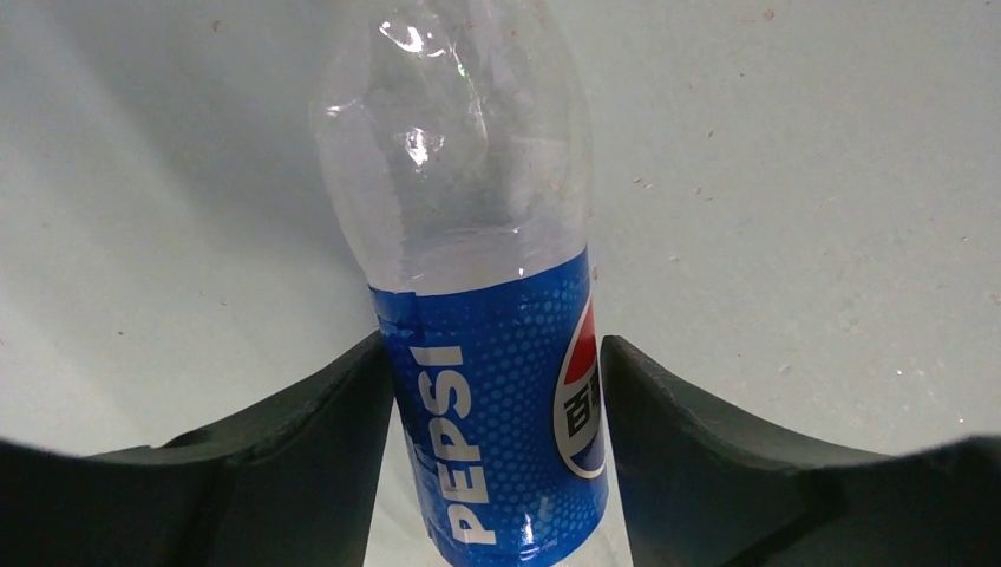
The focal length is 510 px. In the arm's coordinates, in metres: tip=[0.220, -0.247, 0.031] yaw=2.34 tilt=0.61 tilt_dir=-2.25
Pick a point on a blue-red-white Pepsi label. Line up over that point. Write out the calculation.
Blue-red-white Pepsi label: at (491, 347)
Spot straight below the gripper: (495, 344)
Error right in the image ≈ 0.003 m
Error up in the image ≈ 0.015 m
Image right, in the arm's axes = (cos(yaw), sin(yaw)) = (cos(2.34), sin(2.34)) = (-0.696, 0.718)
Image up, in the arm's axes = (-sin(yaw), cos(yaw)) = (-0.718, -0.696)
Move = error right × image right + error up × image up = 0.003 × (-0.696, 0.718) + 0.015 × (-0.718, -0.696) = (-0.013, -0.008) m
New position = tip + move = (0.220, -0.247) + (-0.013, -0.008) = (0.207, -0.255) m
Length of the move = √((-0.013)² + (-0.008)²) = 0.015 m
Lined up before moving (within 0.02 m)? 0.015 < 0.02, so yes
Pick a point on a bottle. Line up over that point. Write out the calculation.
Bottle: at (450, 111)
Spot straight below the gripper: (495, 344)
Error right in the image ≈ -0.013 m
Error up in the image ≈ 0.066 m
Image right, in the arm's axes = (cos(yaw), sin(yaw)) = (cos(2.34), sin(2.34)) = (-0.696, 0.718)
Image up, in the arm's axes = (-sin(yaw), cos(yaw)) = (-0.718, -0.696)
Move = error right × image right + error up × image up = -0.013 × (-0.696, 0.718) + 0.066 × (-0.718, -0.696) = (-0.038, -0.055) m
New position = tip + move = (0.220, -0.247) + (-0.038, -0.055) = (0.182, -0.302) m
Length of the move = √((-0.038)² + (-0.055)²) = 0.067 m
Lined up before moving (within 0.02 m)? 0.067 ≥ 0.02, so no
